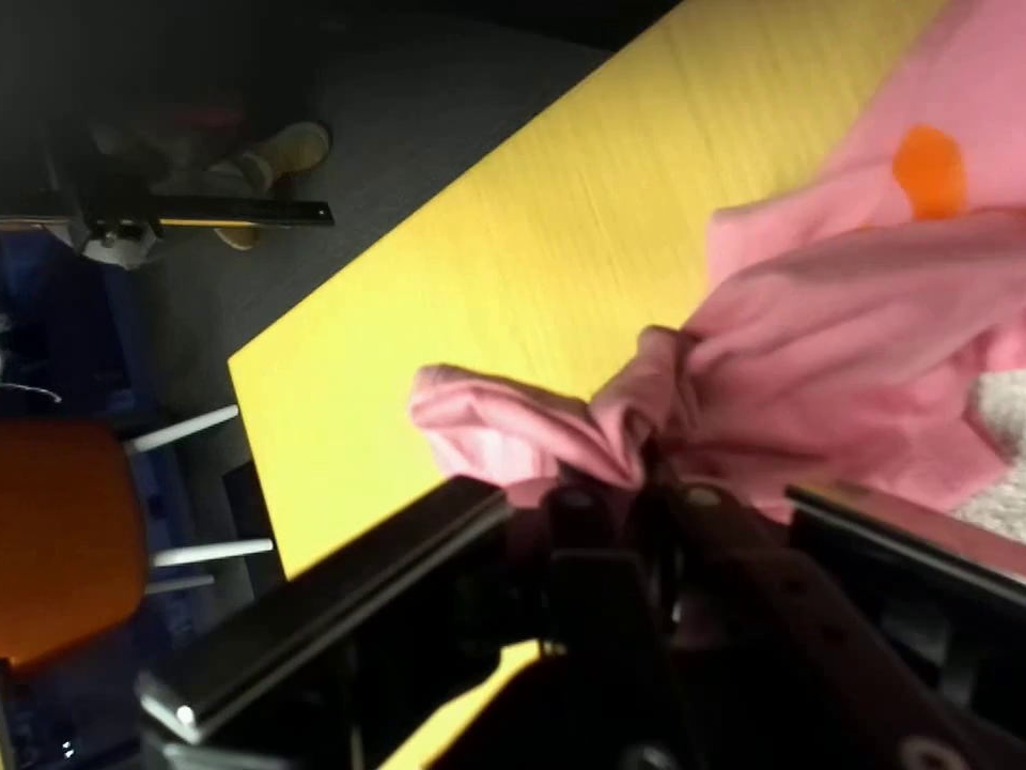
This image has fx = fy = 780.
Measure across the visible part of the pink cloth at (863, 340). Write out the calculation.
Physical size ≈ 10.1 cm
Edge pixels: (766, 201), (970, 494)
Apparent size = √((970 - 766)² + (494 - 201)²) = 357 px
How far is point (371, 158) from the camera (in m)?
1.646
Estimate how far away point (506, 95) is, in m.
1.366
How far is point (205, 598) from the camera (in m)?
2.482
